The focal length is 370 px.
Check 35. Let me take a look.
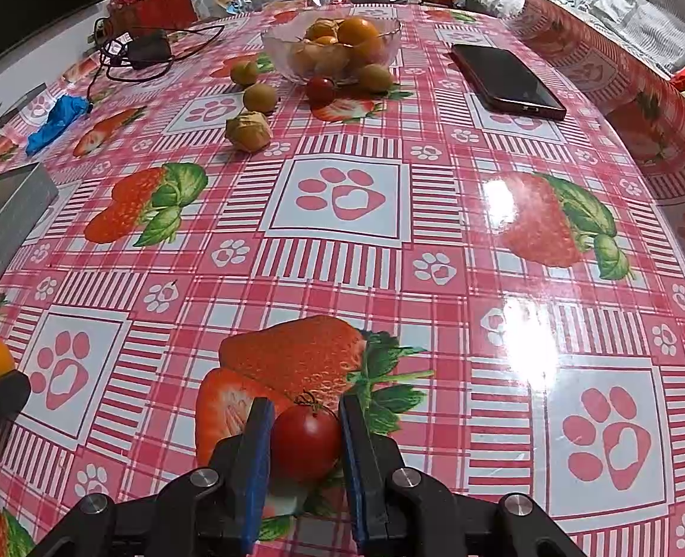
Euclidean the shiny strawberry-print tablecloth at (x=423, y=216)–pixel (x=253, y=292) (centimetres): 9
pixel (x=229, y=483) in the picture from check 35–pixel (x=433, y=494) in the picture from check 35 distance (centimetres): 4
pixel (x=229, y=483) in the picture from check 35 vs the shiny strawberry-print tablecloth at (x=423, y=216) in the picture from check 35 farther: shiny strawberry-print tablecloth at (x=423, y=216) in the picture from check 35
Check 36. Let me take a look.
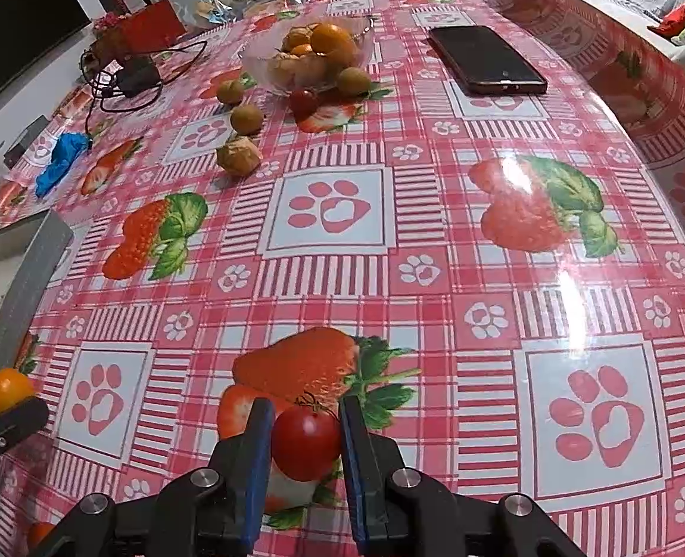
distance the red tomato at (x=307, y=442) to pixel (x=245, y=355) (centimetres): 8
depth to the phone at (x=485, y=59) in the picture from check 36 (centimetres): 28
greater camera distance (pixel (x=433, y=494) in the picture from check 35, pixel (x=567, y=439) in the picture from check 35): pixel (x=567, y=439) in the picture from check 35
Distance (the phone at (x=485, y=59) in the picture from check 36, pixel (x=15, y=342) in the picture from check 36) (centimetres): 46
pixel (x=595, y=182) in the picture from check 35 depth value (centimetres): 20
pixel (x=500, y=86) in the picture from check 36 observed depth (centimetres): 25
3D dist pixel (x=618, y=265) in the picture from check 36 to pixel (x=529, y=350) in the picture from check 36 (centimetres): 8
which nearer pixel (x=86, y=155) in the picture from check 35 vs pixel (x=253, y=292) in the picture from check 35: pixel (x=253, y=292) in the picture from check 35
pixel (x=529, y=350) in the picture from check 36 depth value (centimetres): 14
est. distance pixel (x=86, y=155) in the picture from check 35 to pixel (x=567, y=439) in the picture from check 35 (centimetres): 41
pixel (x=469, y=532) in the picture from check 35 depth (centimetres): 6
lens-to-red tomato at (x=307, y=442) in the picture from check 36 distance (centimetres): 10
